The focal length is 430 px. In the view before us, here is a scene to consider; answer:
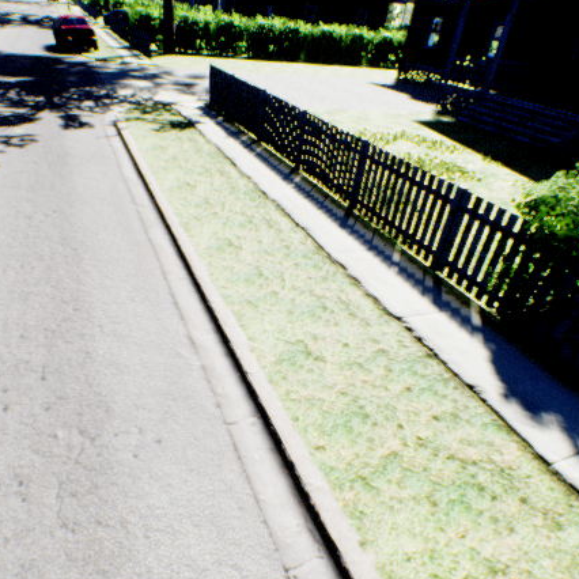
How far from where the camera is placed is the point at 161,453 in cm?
344

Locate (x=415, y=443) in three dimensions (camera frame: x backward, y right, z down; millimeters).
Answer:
(-3737, 1093, 1355)

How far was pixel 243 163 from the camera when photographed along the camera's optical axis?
408 inches

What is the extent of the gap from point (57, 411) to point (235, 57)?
33.8 metres

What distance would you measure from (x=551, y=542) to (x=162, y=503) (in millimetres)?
2858

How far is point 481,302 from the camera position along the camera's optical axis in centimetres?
626

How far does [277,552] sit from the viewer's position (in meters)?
2.87

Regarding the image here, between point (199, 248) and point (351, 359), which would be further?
point (199, 248)

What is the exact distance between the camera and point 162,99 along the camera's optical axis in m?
16.0

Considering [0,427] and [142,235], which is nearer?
[0,427]

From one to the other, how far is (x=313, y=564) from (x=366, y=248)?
5100mm

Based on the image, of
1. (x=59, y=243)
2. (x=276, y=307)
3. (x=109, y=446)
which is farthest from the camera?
(x=59, y=243)

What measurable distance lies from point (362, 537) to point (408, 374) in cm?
195

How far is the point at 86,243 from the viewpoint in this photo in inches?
251

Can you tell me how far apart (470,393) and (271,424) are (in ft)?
6.87

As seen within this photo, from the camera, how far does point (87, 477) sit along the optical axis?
3154 millimetres

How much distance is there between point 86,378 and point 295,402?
2.03 m

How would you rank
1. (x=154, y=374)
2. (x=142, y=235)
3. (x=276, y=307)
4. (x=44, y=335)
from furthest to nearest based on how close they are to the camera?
(x=142, y=235)
(x=276, y=307)
(x=44, y=335)
(x=154, y=374)

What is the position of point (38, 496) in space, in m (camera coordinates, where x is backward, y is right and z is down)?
(-2.97, -1.84, 1.52)

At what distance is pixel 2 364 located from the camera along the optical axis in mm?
4050

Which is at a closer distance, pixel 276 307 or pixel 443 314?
pixel 276 307

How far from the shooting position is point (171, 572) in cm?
265

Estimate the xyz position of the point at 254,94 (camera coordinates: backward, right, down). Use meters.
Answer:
(-12.37, -0.97, -5.23)
